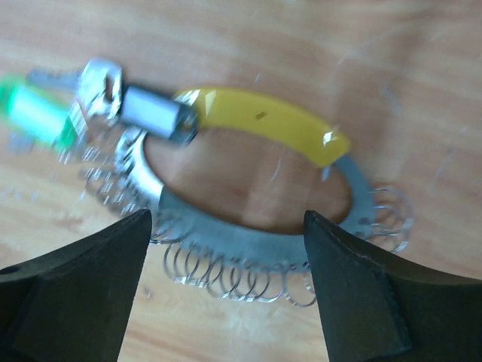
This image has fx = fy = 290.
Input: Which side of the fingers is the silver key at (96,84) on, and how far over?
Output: left: 6.3 centimetres
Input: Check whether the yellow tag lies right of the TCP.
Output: yes
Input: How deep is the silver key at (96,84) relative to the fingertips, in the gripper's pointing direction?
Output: 4.4 centimetres
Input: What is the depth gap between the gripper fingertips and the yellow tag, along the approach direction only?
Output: 2.8 centimetres
